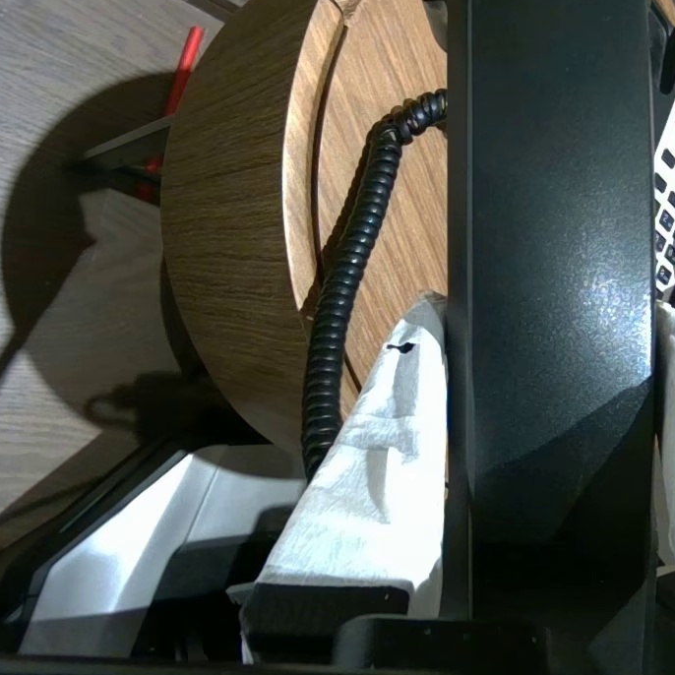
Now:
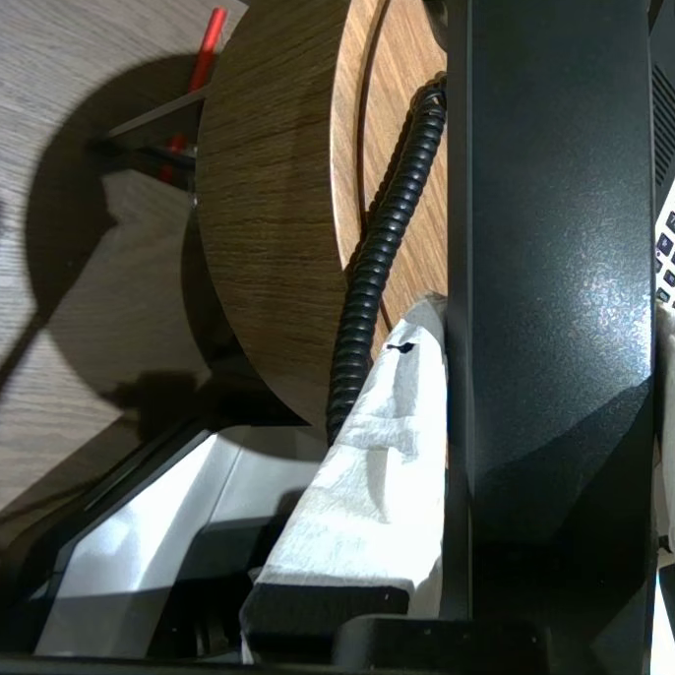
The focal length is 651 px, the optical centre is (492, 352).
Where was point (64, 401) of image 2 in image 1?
[42, 421]
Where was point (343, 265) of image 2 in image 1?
[299, 302]
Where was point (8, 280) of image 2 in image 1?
out of view
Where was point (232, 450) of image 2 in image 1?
[209, 469]
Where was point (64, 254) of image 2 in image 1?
[41, 274]
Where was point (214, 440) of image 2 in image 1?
[190, 459]
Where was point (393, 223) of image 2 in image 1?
[348, 260]
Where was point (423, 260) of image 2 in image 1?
[382, 292]
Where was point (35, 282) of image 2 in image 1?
[12, 303]
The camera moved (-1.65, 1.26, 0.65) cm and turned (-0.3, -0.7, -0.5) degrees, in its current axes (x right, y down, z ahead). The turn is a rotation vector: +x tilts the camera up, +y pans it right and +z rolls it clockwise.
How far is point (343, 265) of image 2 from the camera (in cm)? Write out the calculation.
Same point in image 1: (299, 302)
Lens distortion: small
Corrected for the turn = (299, 302) rotated by (0.3, 0.7, 0.5) degrees = (308, 297)
Shift in x = 308 − 343 = -35 px
Pixels from centre = 308 − 492 = -184 px
Depth = (focal length × move right − pixels from centre × move ahead) ÷ shift = (651 × (-1.65) − (-184) × 0.65) ÷ (-35) = (-1074.15 − (-119.6)) ÷ (-35) = -954.55 ÷ (-35) = 27.3 cm
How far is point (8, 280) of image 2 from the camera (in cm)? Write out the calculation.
Same point in image 1: out of view, so can't triangulate
Depth by eye ≈ 67.0 cm
